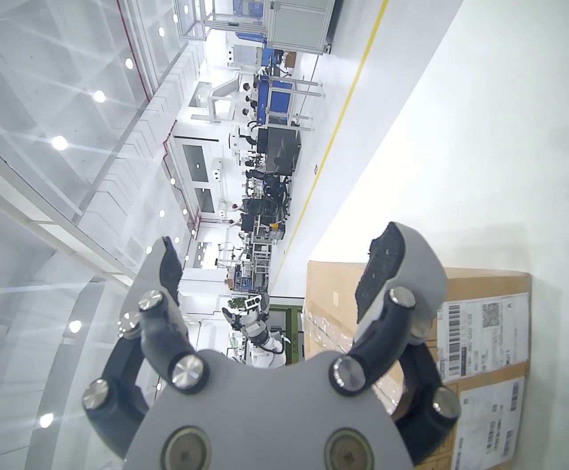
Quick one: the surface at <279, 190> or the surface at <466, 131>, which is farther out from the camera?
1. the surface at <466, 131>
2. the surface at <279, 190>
2. the surface at <279, 190>
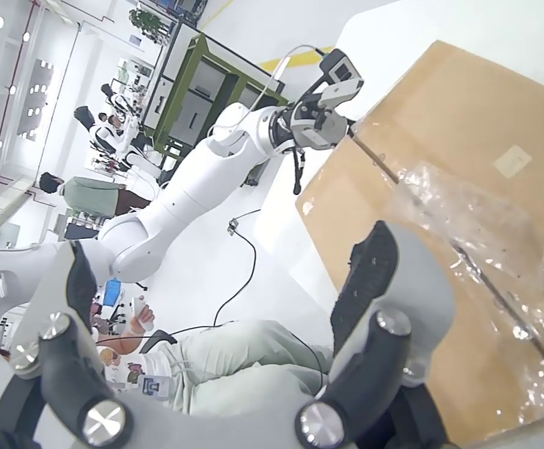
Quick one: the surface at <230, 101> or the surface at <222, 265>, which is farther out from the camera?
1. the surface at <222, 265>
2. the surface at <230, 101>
1. the surface at <222, 265>
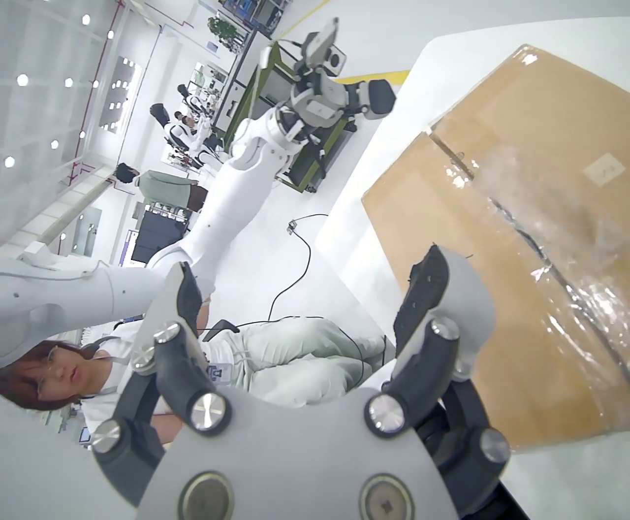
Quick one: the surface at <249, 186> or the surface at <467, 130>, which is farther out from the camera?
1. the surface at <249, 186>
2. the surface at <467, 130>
1. the surface at <249, 186>
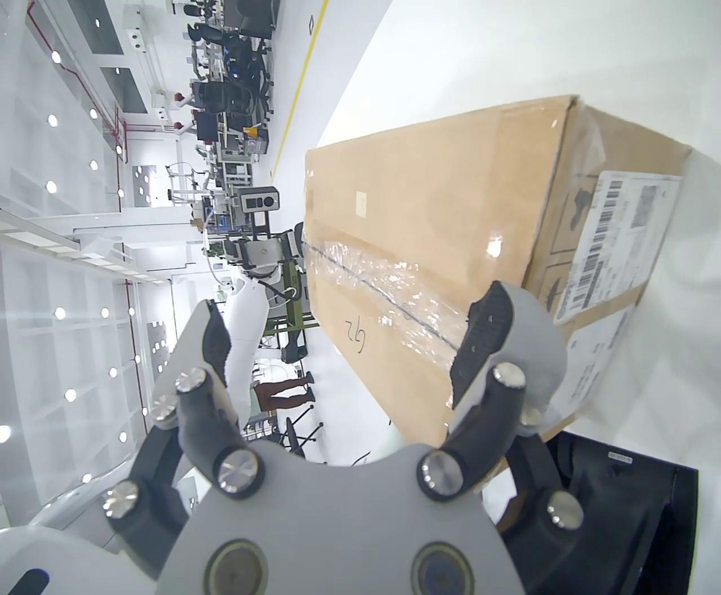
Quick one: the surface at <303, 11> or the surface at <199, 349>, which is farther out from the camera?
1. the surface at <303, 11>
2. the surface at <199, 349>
1. the surface at <303, 11>
